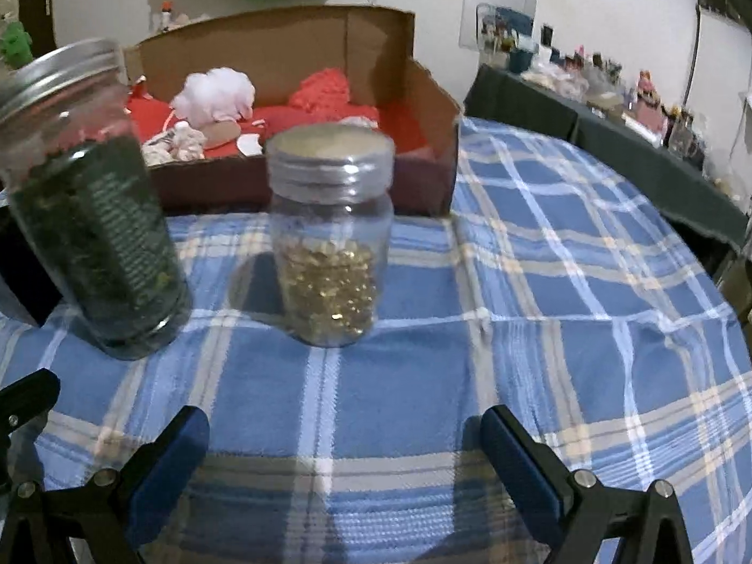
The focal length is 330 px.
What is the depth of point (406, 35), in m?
0.275
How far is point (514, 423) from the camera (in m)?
0.089
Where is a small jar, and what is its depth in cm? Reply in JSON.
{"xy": [331, 172], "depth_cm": 8.6}
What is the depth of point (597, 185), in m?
0.256
